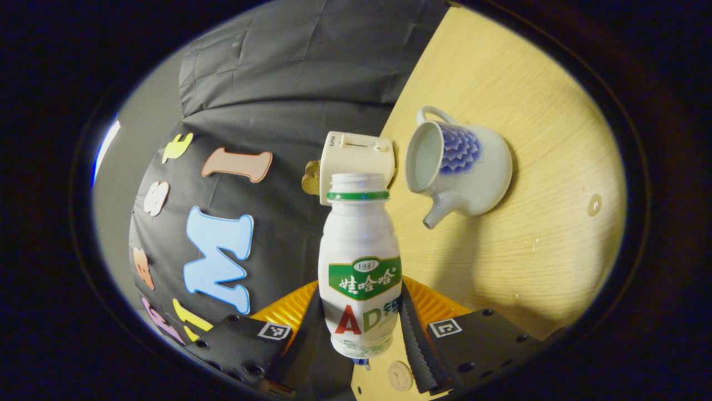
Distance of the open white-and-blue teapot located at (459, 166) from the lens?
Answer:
Approximately 4.6 inches.
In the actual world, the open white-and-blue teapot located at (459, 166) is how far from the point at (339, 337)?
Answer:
Approximately 6.9 inches.
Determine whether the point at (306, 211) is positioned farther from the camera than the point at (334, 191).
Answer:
Yes.
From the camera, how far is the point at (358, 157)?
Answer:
Approximately 15.6 inches.
